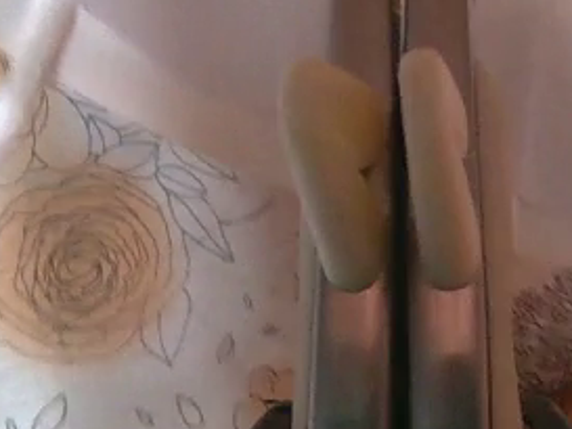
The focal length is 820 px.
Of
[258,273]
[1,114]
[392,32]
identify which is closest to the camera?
[392,32]

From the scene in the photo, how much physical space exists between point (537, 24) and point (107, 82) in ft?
0.351

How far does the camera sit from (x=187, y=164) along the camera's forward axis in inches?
6.84

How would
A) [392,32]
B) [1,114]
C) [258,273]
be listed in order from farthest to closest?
[258,273]
[1,114]
[392,32]

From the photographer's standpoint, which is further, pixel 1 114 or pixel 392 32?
pixel 1 114

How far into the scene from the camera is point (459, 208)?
82 mm

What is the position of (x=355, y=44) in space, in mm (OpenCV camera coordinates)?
(8, -20, 97)

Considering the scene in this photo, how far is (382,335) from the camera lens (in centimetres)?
8.2

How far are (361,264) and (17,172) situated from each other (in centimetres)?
9.9

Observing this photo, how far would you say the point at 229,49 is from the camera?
6.89 inches

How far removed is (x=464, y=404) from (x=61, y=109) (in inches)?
4.38

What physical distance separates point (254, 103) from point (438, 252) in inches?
4.03

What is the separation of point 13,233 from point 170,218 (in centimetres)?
3.0

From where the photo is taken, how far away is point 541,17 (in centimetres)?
20.1

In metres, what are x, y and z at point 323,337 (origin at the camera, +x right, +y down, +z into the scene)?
(0.004, 0.012, 0.082)

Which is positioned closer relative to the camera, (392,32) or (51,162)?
(392,32)

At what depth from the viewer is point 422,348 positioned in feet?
0.267

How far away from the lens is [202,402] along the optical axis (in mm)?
179

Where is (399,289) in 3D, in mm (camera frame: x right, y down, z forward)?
(12, 8, 86)

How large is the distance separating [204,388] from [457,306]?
4.18 inches

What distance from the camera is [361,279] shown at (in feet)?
0.272

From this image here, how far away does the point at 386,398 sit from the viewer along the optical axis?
0.080 meters
